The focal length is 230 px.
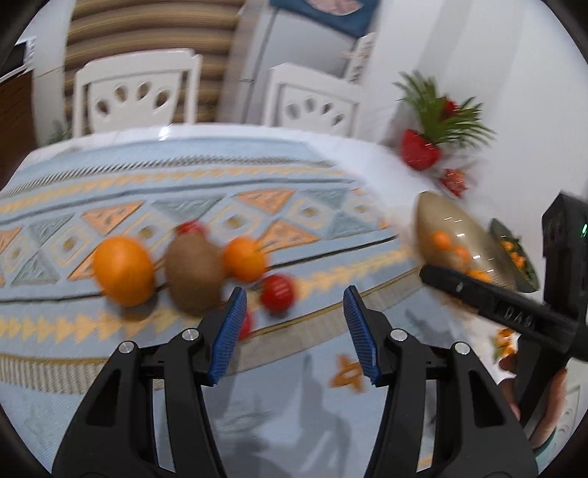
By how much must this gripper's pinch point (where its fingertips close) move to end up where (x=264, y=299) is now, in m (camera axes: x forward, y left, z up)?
(0.051, 0.025, -0.018)

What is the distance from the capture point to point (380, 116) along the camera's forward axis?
2.309 ft

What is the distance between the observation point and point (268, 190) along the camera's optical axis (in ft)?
0.983

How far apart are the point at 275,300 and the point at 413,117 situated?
0.849 m

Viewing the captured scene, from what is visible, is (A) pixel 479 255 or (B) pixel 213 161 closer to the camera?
(B) pixel 213 161

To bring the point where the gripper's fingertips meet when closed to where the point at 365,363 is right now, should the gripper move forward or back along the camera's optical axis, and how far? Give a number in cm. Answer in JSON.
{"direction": "back", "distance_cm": 5.9}

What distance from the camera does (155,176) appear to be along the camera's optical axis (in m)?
0.253

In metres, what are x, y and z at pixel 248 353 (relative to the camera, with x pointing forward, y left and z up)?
(0.161, 0.036, -0.094)

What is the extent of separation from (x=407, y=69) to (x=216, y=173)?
0.737 metres

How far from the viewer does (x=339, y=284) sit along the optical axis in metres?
0.236

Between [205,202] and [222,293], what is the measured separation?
0.417 feet

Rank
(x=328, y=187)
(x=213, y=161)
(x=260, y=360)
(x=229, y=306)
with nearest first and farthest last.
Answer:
(x=229, y=306), (x=260, y=360), (x=213, y=161), (x=328, y=187)

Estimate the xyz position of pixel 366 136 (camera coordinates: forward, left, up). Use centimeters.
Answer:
(78.5, -27.7, 38.0)

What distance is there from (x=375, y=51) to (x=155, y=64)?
776mm

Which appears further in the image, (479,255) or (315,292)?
(479,255)

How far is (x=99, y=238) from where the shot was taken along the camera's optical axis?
0.172 metres

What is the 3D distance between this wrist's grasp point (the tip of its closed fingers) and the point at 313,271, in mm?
109

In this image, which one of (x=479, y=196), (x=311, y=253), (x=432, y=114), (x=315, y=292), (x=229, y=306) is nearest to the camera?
(x=229, y=306)

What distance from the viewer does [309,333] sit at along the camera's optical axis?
18.8 cm

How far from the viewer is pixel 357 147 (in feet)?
2.002

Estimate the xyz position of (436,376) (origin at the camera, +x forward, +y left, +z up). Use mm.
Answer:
(57, -51, -50)

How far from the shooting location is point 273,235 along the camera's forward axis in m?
0.254

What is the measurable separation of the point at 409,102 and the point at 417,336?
70.4 centimetres

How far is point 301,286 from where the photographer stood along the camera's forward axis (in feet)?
0.723

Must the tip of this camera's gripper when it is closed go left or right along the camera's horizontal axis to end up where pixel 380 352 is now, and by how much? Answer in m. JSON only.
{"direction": "right", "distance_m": 0.030}

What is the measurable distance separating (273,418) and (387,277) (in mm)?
208

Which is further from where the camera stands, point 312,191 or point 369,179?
point 369,179
